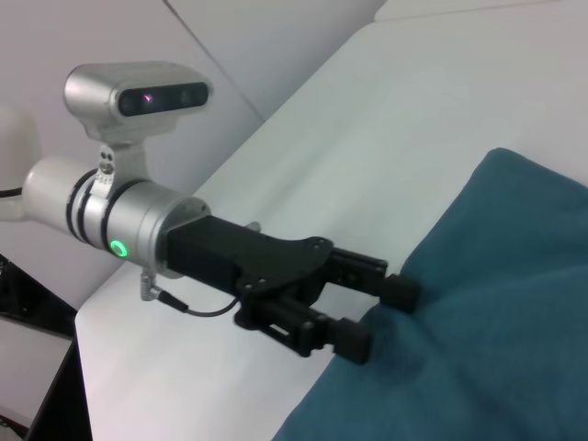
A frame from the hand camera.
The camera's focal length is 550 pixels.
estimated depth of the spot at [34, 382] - 1.73 metres
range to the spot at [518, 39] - 0.53 metres
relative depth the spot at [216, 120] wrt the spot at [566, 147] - 0.46 metres
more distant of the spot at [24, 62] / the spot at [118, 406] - the spot at [24, 62]
